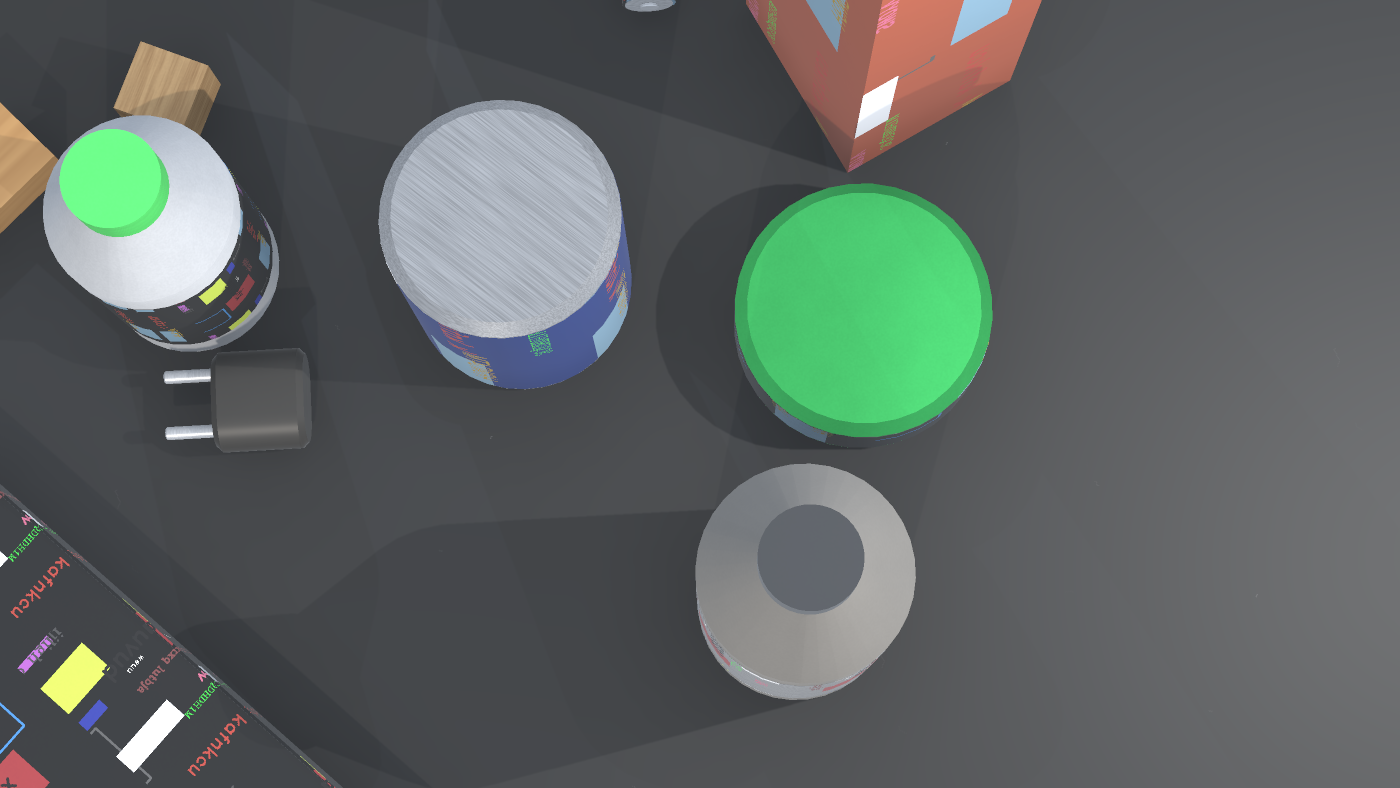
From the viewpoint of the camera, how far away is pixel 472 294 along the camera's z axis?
854mm

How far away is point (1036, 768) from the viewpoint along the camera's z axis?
94.0 cm

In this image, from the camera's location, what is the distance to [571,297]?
33.61 inches

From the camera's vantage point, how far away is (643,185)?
971 millimetres

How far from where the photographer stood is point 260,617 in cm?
94.9

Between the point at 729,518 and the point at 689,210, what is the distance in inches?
6.66

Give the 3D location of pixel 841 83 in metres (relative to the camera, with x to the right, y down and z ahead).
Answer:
(0.045, -0.098, 0.891)

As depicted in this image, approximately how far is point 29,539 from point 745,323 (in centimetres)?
24.6

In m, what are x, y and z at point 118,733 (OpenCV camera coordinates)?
(-0.189, 0.111, 0.922)

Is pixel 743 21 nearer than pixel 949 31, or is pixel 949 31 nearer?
pixel 949 31

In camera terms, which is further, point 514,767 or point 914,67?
point 514,767

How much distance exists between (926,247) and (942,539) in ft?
0.327

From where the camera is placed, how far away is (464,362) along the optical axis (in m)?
0.925

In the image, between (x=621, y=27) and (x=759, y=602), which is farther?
(x=621, y=27)

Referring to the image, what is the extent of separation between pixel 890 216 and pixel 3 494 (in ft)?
1.006

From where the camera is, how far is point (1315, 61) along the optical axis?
976 mm

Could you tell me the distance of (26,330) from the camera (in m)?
0.965

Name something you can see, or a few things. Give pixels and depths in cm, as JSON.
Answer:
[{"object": "bottle", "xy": [803, 580], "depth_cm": 79.0}]
